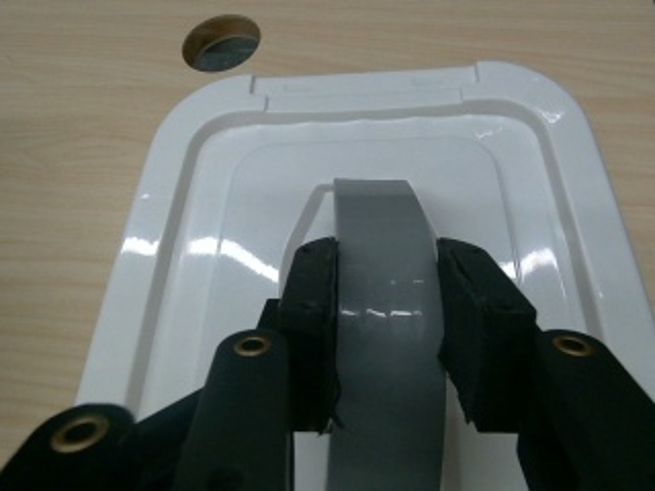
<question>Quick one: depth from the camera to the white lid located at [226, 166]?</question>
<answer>23.6 centimeters</answer>
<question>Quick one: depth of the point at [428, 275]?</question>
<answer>10.1 centimeters</answer>
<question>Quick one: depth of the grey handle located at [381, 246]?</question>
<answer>11.0 centimeters</answer>
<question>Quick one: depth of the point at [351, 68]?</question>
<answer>25.2 centimeters</answer>
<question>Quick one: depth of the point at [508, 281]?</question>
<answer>8.4 centimeters</answer>
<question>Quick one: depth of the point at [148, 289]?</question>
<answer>20.7 centimeters</answer>
